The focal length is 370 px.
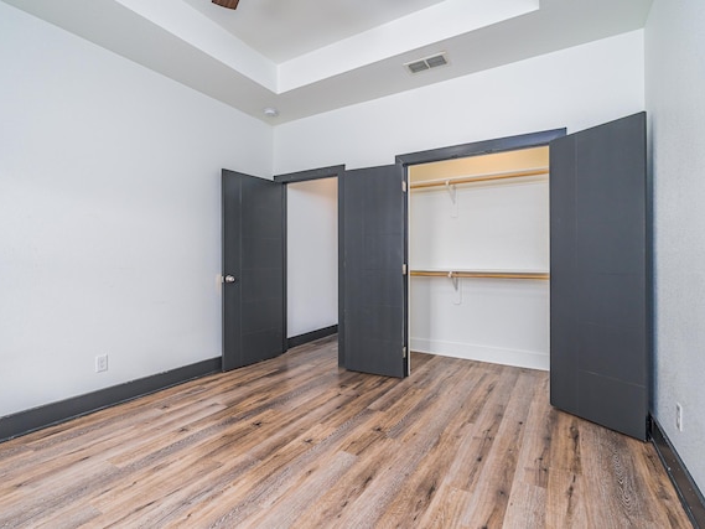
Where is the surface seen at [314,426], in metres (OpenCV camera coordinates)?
(-0.27, 1.13, 2.58)

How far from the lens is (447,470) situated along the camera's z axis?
6.78ft

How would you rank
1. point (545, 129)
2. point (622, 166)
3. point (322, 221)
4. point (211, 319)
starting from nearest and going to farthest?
1. point (622, 166)
2. point (545, 129)
3. point (211, 319)
4. point (322, 221)

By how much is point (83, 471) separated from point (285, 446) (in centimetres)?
111

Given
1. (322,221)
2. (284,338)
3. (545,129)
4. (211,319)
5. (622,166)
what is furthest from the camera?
(322,221)

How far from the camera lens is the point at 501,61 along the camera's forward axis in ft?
10.6

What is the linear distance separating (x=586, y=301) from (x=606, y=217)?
0.59 metres

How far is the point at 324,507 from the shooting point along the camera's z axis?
5.69ft

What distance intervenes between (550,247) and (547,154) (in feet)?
4.85

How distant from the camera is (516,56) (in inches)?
124

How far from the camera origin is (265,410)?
112 inches

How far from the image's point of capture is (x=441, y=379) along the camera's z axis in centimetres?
362

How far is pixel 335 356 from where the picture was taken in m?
4.45

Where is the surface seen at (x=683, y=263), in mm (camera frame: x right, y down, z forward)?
(1694, -6, 1966)

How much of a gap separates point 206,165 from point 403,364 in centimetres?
282

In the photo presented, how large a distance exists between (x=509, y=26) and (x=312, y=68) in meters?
1.73

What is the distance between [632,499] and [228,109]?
4449 millimetres

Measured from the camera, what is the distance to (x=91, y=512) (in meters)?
1.68

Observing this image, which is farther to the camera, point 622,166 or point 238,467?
point 622,166

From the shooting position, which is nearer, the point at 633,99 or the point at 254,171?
the point at 633,99

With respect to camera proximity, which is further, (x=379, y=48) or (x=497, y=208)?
(x=497, y=208)

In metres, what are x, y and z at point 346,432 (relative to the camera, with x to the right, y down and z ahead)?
(-0.04, 1.13, 2.49)

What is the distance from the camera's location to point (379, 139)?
155 inches
